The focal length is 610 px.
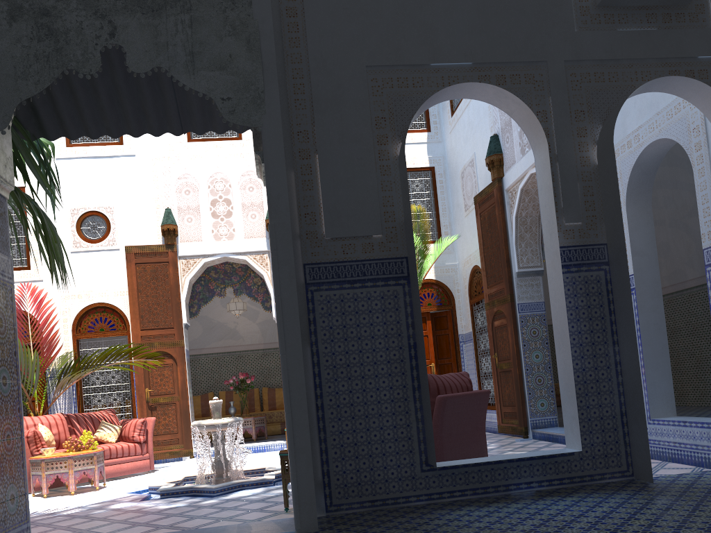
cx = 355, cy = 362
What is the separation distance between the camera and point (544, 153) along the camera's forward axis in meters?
2.74

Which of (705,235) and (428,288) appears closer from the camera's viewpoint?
(705,235)

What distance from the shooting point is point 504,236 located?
19.1 feet

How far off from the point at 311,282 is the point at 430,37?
128cm

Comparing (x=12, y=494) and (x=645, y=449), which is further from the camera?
(x=645, y=449)

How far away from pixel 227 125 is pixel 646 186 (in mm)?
2635

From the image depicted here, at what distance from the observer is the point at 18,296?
6.27m

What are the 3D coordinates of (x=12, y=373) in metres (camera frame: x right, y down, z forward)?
(-1.39, 0.04, 2.46)

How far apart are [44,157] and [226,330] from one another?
6266 mm

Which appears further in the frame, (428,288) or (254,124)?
(428,288)

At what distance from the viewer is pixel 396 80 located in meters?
2.79

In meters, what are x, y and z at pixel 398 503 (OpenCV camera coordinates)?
(0.19, 0.62, 2.67)

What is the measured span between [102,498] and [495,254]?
415 cm

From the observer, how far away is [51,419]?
19.0 feet

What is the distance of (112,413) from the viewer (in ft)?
20.6

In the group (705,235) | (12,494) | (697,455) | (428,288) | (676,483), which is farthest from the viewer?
(428,288)

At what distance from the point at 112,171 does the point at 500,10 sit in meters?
5.59

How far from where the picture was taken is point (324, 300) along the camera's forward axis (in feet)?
8.82

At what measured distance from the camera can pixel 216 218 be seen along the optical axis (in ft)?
23.8

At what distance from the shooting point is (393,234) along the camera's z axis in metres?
2.74

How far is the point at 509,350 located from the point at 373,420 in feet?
11.6

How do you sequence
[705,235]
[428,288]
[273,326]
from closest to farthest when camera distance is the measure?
[705,235], [428,288], [273,326]

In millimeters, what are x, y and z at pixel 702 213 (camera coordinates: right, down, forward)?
(1845, -794, 3236)
